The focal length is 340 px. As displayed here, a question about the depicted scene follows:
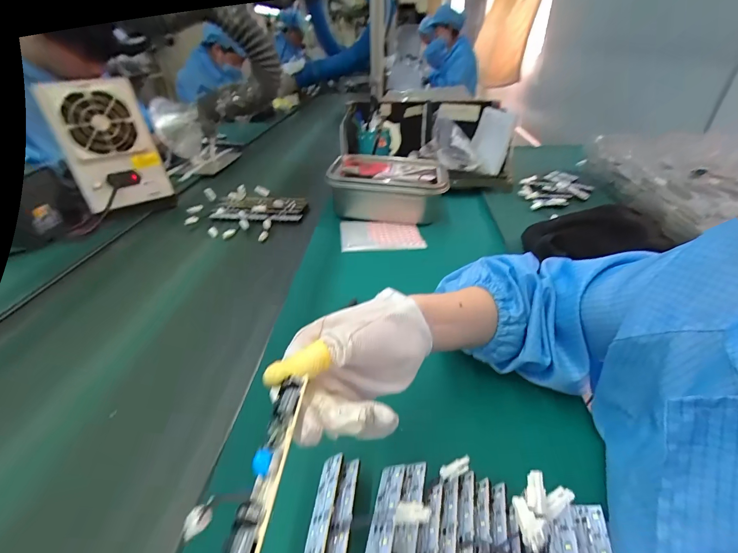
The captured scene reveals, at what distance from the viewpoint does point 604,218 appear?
1.818 ft

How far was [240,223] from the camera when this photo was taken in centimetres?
69.5

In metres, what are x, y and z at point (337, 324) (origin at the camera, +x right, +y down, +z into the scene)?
(-0.021, 0.032, 0.229)

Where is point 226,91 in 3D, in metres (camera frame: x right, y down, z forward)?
(-0.387, -0.502, 0.931)

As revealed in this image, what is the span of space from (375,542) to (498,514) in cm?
9.5

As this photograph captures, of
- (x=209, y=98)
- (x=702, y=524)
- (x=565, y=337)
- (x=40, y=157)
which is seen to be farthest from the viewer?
(x=40, y=157)

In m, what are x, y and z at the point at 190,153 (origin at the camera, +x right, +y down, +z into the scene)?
(-0.545, -0.374, 1.047)

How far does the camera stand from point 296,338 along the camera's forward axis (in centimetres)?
23.6

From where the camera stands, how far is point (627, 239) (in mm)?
535

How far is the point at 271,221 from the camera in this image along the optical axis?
0.692m

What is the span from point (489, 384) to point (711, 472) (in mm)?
227

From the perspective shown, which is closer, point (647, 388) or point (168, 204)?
point (647, 388)

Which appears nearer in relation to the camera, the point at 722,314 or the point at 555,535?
the point at 722,314

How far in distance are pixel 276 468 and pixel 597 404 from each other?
30.4 cm

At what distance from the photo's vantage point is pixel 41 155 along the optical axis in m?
1.037

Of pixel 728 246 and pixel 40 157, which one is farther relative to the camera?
pixel 40 157

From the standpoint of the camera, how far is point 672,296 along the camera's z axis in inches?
9.39

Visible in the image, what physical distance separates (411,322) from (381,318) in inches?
0.94

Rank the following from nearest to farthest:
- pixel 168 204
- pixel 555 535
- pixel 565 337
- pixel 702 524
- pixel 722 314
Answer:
pixel 702 524 → pixel 722 314 → pixel 555 535 → pixel 565 337 → pixel 168 204

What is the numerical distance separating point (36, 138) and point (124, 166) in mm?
582

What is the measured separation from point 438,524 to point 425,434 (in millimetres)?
130

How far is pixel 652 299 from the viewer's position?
0.250 metres

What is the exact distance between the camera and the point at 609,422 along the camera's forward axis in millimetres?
304
